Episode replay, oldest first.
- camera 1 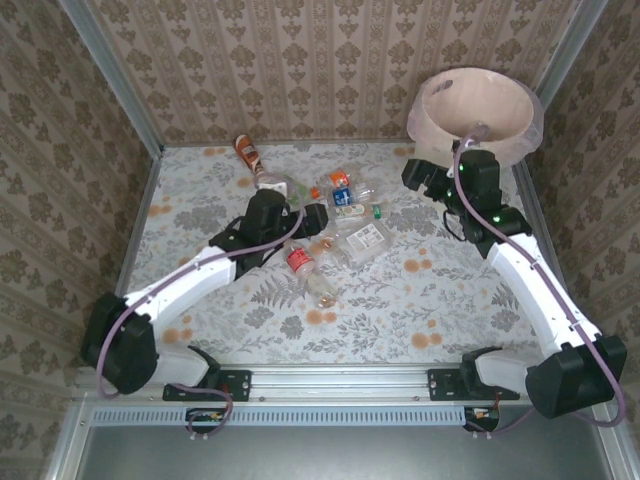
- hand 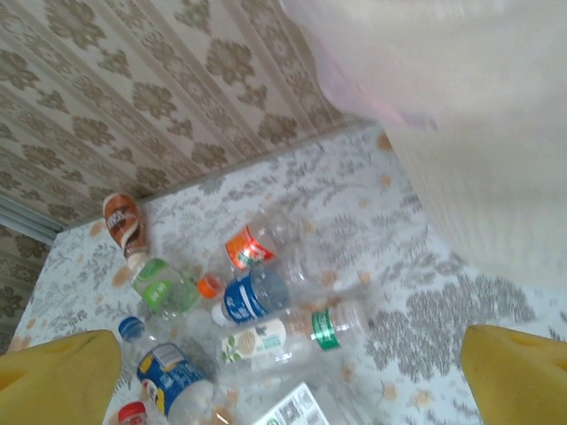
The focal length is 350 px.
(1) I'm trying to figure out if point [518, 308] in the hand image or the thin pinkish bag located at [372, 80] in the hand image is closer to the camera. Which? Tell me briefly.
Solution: The thin pinkish bag located at [372, 80] in the hand image is nearer the lens.
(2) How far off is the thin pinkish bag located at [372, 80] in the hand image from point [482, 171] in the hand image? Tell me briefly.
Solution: Around 7.6 cm.
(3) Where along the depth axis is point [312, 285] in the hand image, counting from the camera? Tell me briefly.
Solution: The depth is 41.3 cm.
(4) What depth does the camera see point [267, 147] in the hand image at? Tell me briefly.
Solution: The camera is 60.1 cm from point [267, 147] in the hand image.
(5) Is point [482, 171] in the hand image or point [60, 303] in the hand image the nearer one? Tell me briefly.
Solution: It's point [482, 171] in the hand image.
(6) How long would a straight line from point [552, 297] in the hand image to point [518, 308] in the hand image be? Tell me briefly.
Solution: Just about 2.9 cm.
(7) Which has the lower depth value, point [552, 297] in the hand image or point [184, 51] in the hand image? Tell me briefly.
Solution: That's point [552, 297] in the hand image.
